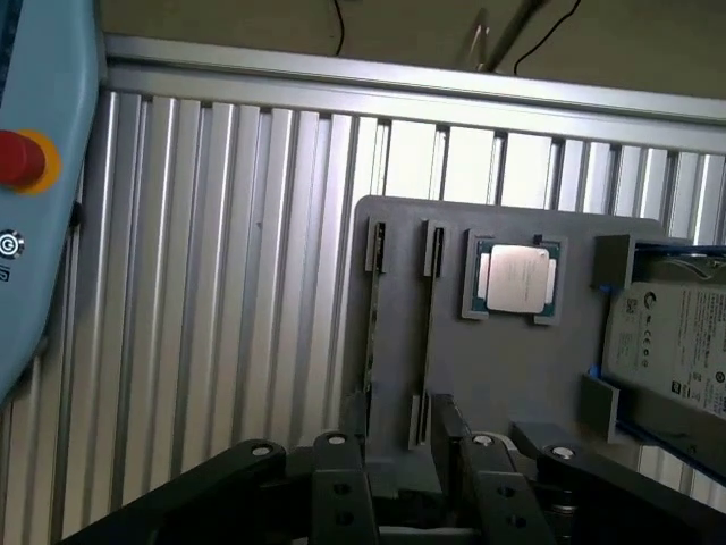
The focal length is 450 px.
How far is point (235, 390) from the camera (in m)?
0.304
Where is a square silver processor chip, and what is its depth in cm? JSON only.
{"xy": [520, 286], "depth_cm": 28.3}
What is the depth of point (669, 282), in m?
0.239
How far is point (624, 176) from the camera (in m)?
0.303
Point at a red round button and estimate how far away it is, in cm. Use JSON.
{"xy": [20, 156], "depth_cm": 23.6}
